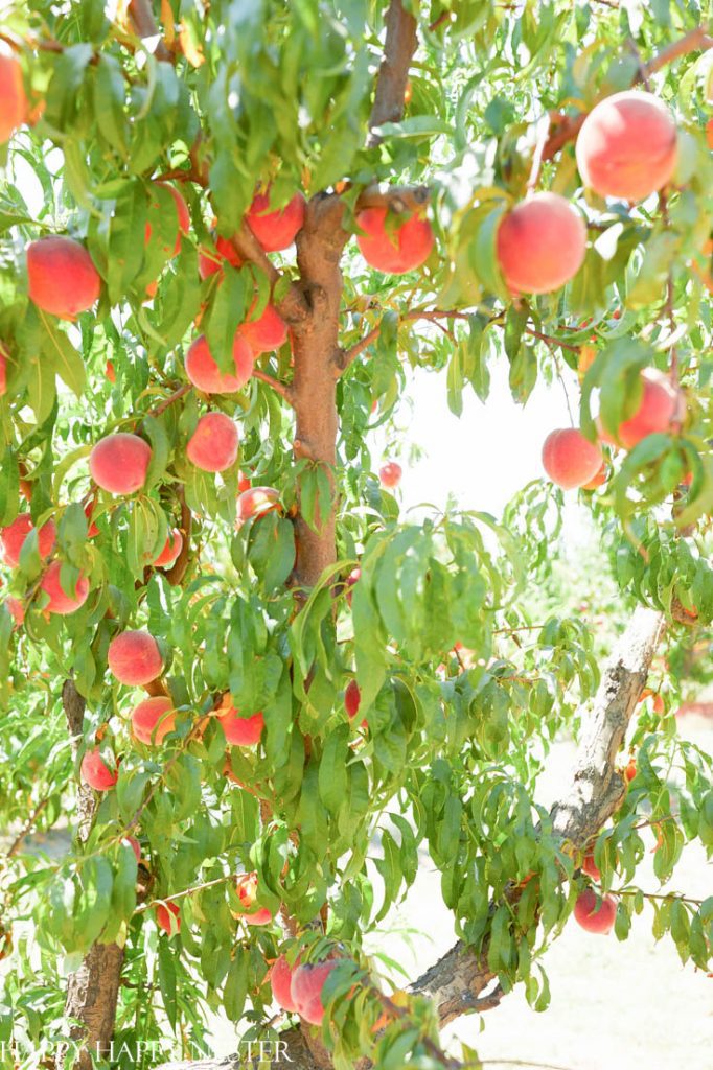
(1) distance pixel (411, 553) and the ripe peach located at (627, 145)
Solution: roughly 0.317m
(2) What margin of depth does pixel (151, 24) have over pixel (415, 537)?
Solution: roughly 0.267m
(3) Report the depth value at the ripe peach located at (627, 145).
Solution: roughly 1.057m
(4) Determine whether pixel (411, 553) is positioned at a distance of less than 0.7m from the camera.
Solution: no
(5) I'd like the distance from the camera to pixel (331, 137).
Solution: roughly 1.106m
